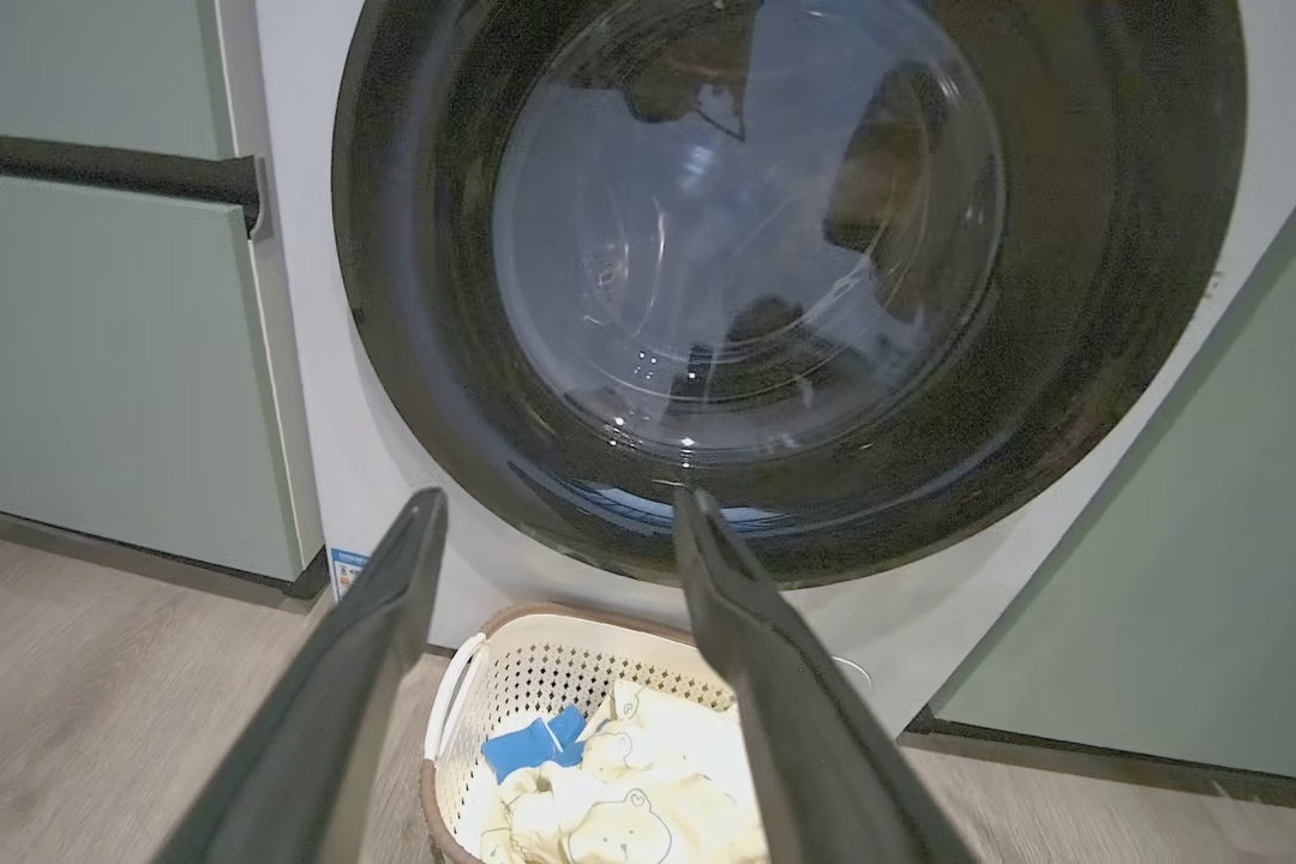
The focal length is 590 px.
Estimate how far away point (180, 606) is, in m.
0.699
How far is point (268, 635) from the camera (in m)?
0.677
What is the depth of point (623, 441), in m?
0.464
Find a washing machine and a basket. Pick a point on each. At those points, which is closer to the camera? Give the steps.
Washing machine: pixel (801, 256), depth ≈ 37.4 cm
Basket: pixel (545, 661), depth ≈ 57.2 cm
Depths: 37.4 < 57.2
Closer: washing machine
